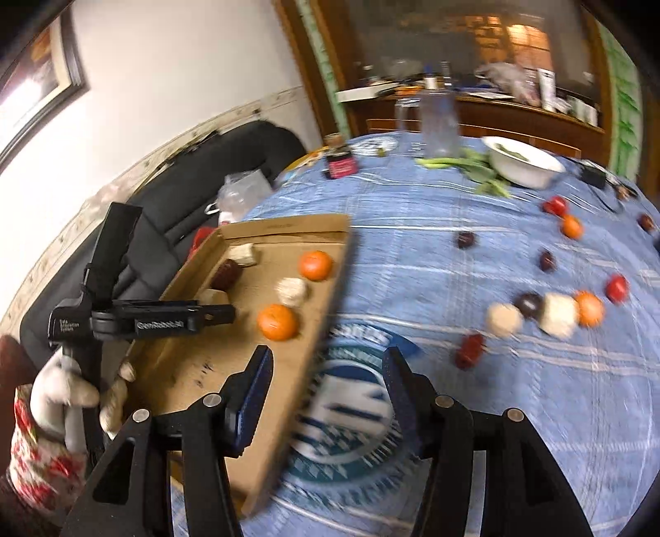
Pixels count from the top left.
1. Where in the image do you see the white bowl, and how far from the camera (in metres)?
(524, 165), 0.258 m
